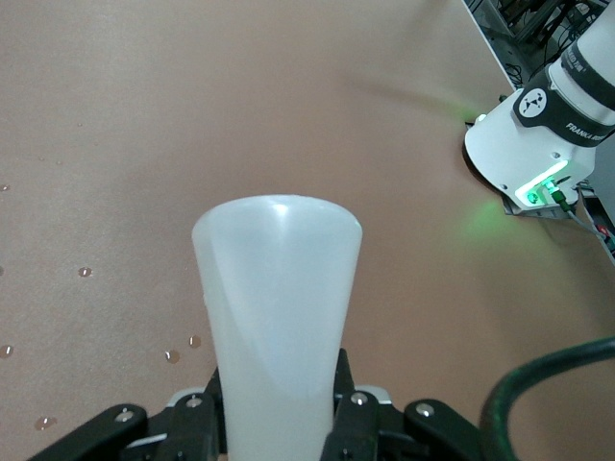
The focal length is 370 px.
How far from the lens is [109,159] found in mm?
354

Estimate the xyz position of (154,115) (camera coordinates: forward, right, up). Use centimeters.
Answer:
(39.9, -16.8, 12.6)

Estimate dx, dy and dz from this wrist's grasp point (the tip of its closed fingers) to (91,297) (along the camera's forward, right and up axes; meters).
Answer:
(0.127, -0.161, 0.008)

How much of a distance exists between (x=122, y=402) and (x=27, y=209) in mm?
177

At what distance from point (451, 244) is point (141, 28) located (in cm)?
47.4

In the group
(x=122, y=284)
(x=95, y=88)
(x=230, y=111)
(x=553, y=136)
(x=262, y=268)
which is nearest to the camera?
(x=262, y=268)

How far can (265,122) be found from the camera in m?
0.457

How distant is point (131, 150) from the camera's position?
368 millimetres

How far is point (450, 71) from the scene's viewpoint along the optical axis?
0.708 meters

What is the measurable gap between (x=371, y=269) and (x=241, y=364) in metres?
0.293

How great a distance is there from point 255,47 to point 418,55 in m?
0.337

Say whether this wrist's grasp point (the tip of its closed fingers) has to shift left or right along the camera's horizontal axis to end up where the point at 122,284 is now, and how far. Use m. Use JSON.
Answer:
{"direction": "left", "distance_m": 0.143}

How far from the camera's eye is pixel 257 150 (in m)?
0.429

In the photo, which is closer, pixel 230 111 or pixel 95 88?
pixel 95 88

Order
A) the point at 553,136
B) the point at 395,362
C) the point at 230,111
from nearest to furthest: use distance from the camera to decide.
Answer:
the point at 395,362
the point at 230,111
the point at 553,136

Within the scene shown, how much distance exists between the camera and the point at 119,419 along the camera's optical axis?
0.105 m

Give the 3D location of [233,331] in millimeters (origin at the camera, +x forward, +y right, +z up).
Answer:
(131, -27, -35)

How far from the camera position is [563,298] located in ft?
1.653

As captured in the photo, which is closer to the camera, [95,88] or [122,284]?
[122,284]

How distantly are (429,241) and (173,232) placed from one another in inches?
11.74

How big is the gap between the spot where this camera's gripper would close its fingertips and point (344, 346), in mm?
197

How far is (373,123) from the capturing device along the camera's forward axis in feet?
1.764

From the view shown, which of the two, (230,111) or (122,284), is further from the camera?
(230,111)

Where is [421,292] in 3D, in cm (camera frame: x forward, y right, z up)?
(41.6, 12.5, -6.8)

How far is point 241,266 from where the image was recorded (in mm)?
133

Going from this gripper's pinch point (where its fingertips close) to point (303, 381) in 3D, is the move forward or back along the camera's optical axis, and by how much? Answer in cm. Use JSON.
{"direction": "back", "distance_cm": 4.0}

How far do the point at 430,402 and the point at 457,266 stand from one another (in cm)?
37.7
